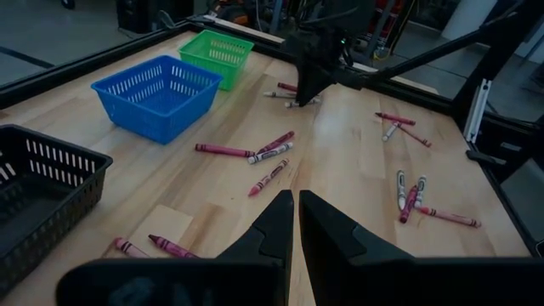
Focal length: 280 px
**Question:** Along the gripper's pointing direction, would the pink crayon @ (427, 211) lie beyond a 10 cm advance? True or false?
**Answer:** True

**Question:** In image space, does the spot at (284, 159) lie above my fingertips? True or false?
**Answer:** True

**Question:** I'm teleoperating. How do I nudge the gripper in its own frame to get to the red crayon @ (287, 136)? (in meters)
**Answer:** Right by 0.011 m; down by 0.068 m; forward by 0.333 m

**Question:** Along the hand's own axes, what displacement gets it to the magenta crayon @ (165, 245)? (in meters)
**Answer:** Left by 0.114 m; down by 0.113 m; forward by 0.118 m

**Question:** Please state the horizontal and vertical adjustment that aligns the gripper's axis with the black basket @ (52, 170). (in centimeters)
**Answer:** Left by 23.6 cm; down by 5.3 cm

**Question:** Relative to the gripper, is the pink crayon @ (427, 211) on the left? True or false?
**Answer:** False

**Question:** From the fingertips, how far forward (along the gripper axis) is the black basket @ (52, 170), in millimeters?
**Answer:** 158 mm

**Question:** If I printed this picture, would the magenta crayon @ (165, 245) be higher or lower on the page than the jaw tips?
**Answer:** Lower

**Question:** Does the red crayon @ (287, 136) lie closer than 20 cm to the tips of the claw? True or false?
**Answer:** False

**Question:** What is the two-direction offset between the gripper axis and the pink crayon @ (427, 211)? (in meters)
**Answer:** Right by 0.206 m; down by 0.150 m

